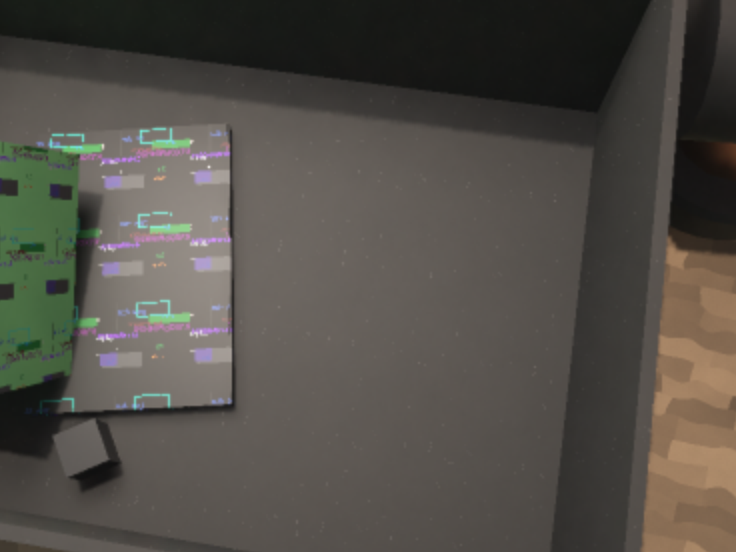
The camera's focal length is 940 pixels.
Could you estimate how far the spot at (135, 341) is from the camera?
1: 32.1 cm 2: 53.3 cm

2

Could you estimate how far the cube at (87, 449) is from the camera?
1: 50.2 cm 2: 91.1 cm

1

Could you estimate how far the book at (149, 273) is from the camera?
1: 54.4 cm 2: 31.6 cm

1

